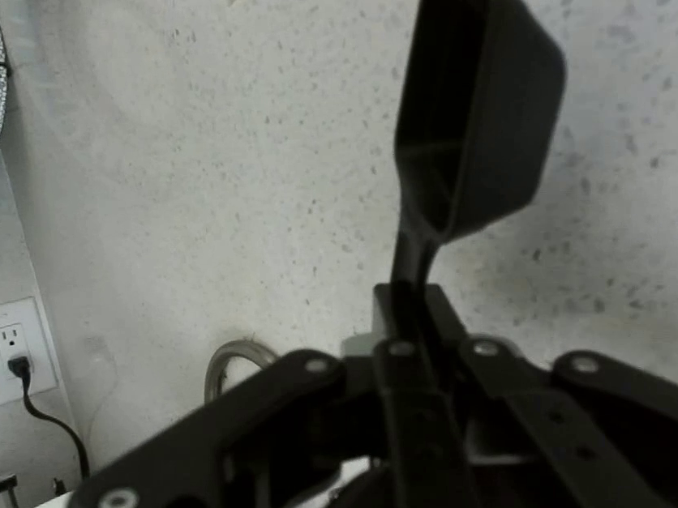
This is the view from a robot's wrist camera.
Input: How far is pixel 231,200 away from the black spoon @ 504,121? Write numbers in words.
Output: twenty centimetres
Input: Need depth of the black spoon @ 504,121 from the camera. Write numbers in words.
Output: twelve centimetres
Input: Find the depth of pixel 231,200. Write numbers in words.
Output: thirty centimetres
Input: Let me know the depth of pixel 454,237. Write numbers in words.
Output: thirteen centimetres
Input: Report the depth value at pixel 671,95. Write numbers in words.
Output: fourteen centimetres
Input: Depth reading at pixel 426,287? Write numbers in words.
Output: sixteen centimetres
